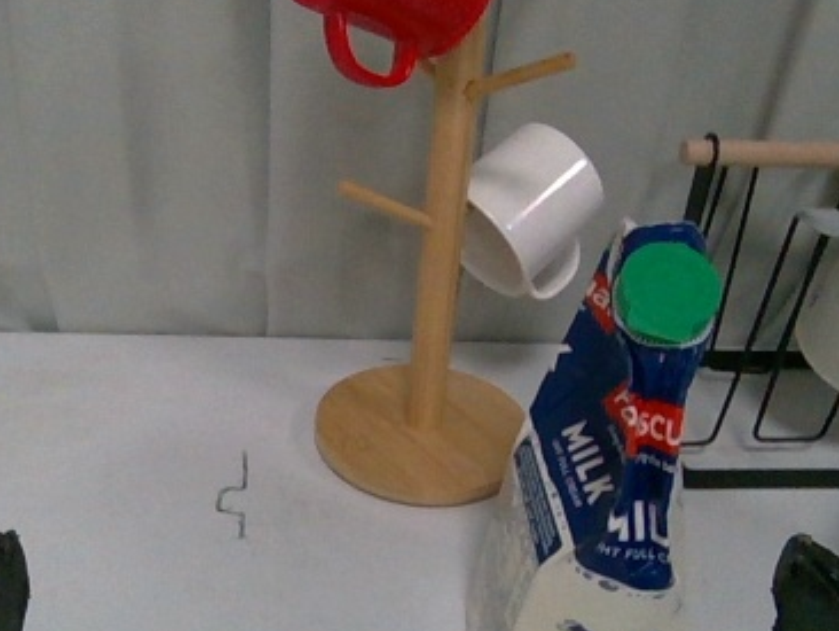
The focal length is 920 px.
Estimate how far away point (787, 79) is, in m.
0.507
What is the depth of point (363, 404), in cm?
54.8
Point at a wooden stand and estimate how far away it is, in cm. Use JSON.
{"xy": [420, 432], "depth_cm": 52.5}
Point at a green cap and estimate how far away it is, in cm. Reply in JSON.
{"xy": [670, 290], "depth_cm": 27.6}
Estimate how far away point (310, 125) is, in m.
0.522
